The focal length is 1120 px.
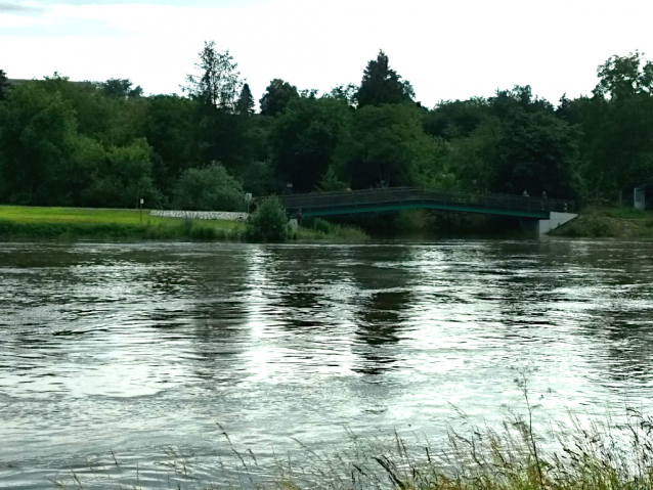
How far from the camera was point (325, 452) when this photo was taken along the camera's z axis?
13.5 m

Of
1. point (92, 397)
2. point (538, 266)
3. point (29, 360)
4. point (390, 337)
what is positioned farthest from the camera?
point (538, 266)

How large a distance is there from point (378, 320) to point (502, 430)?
44.0 feet

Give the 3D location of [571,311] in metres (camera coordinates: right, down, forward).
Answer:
(6.67, 1.81, 30.58)

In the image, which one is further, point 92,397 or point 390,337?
point 390,337

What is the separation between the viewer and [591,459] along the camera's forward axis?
34.8 ft

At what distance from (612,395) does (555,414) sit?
6.11 feet

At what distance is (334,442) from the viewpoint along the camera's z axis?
14172mm

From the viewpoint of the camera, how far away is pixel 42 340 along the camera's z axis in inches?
938

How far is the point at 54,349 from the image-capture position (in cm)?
2239

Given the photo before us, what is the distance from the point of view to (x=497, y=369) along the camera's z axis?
789 inches

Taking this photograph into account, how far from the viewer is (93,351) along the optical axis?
72.9 feet

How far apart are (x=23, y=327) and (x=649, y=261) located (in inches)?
1466

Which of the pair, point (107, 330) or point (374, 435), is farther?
point (107, 330)

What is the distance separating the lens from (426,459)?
1318 cm

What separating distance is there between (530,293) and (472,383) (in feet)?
60.0

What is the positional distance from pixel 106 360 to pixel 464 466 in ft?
33.9

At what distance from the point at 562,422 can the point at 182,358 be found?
8.50m

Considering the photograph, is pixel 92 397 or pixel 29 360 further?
pixel 29 360

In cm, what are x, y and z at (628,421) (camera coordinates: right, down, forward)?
(405, 237, 1506)

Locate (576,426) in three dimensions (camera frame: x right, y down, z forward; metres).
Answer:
(3.00, 2.17, 13.47)

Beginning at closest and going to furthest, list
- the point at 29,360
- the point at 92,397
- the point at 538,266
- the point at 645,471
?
1. the point at 645,471
2. the point at 92,397
3. the point at 29,360
4. the point at 538,266

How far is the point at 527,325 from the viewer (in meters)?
27.1
